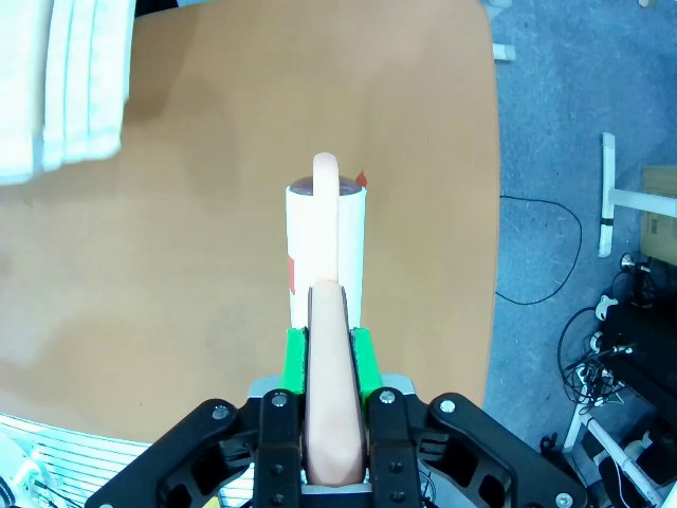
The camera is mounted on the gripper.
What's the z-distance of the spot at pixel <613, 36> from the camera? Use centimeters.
99.5
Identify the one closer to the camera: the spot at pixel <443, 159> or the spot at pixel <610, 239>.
spot at pixel <443, 159>
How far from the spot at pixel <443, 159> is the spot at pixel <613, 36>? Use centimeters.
131.8
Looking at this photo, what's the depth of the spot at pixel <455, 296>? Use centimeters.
44.3
